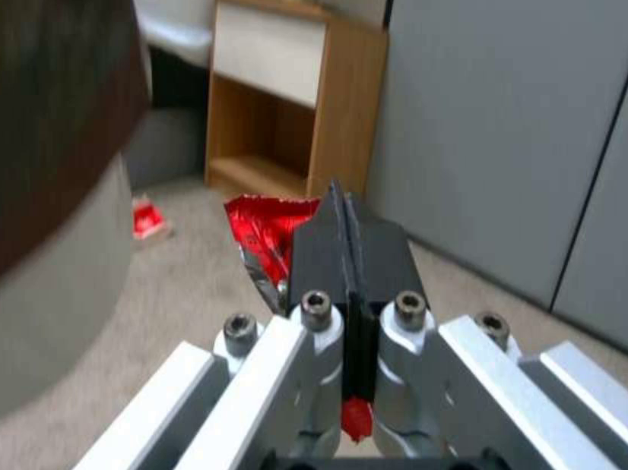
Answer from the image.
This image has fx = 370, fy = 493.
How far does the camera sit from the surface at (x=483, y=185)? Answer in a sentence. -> Along the camera's viewing axis, the surface at (x=483, y=185) is 94 cm out.
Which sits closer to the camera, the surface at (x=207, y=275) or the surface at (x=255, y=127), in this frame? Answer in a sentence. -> In the depth comparison of the surface at (x=207, y=275) and the surface at (x=255, y=127), the closer one is the surface at (x=207, y=275).
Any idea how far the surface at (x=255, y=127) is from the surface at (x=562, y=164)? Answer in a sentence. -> The direct distance between the surface at (x=255, y=127) and the surface at (x=562, y=164) works out to 86 cm.
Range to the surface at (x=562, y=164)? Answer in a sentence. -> The distance between the lens and the surface at (x=562, y=164) is 83 cm.
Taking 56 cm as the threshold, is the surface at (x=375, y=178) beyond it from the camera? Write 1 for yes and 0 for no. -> 1
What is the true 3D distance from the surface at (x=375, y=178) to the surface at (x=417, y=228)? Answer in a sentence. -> distance from the surface at (x=375, y=178) to the surface at (x=417, y=228) is roughly 17 cm
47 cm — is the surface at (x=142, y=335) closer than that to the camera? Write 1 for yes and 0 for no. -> 0
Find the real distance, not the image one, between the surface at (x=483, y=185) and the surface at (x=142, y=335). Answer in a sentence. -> Measured point to point, the surface at (x=483, y=185) and the surface at (x=142, y=335) are 82 cm apart.
